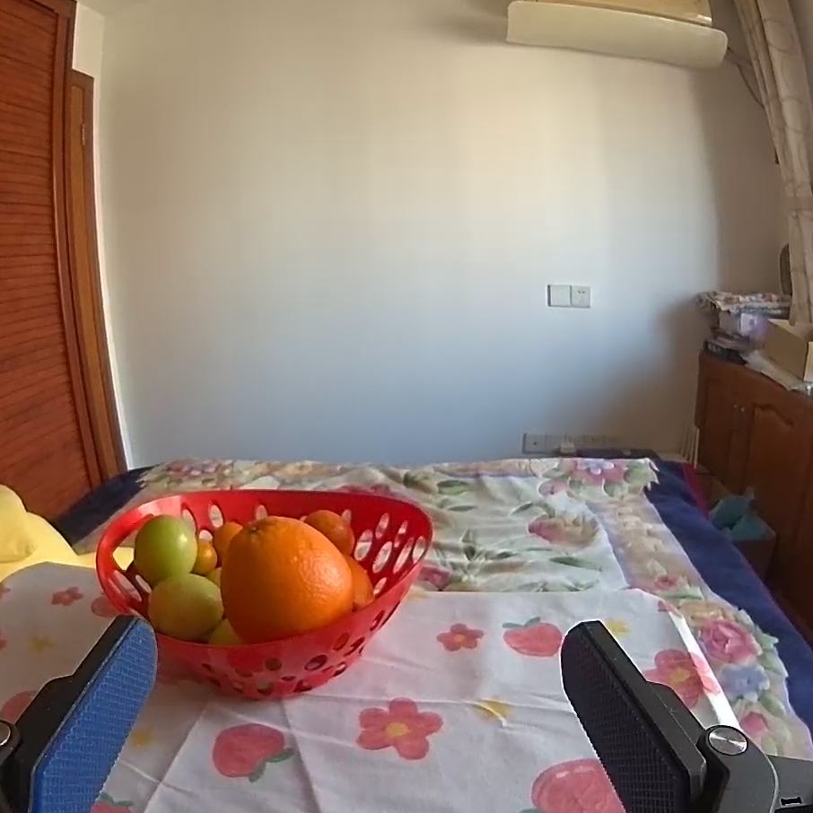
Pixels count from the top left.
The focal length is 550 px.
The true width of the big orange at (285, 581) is 7 centimetres.
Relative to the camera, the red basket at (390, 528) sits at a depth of 45 centimetres.
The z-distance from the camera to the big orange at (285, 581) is 29 centimetres.
